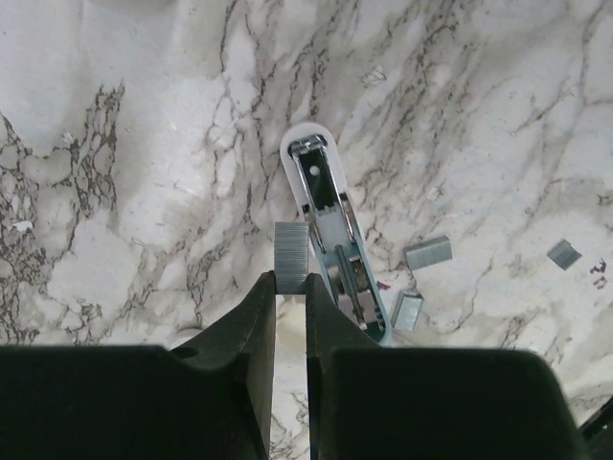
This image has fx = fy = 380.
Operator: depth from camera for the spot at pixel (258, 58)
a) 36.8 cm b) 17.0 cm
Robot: b)
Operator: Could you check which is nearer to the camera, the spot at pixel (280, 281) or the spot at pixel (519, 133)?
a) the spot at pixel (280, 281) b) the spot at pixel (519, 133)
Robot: a)
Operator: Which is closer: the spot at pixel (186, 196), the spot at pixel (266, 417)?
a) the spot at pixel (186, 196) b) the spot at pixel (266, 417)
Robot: b)
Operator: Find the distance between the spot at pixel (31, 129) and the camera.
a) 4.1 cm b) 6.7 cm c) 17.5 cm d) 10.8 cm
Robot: c)
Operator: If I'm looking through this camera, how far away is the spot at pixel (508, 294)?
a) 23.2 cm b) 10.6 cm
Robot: a)
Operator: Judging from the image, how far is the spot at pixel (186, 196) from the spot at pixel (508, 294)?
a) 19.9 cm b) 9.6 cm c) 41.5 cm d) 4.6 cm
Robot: a)
